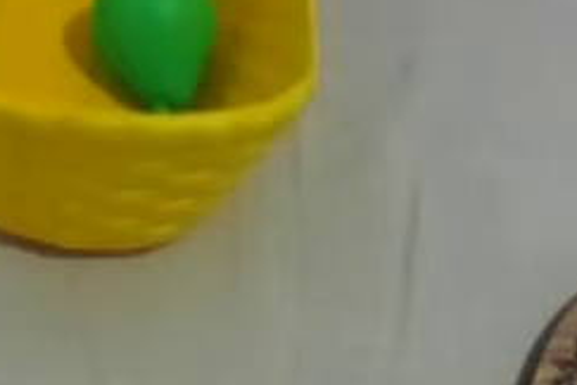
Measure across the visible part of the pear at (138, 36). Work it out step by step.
Actual size ≈ 6.6 cm
Edges: (91, 36), (214, 36)
Size in pixels = 214 - 91 = 123 px
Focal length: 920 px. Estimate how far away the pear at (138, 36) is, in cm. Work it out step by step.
Depth = focal length · actual size / size in pixels = 920 · 6.6 / 123 = 49.4 cm
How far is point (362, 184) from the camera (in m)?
0.504
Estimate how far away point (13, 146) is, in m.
0.368
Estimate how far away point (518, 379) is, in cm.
44.9
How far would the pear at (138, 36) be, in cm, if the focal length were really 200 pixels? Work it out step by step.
Depth = focal length · actual size / size in pixels = 200 · 6.6 / 123 = 10.7 cm
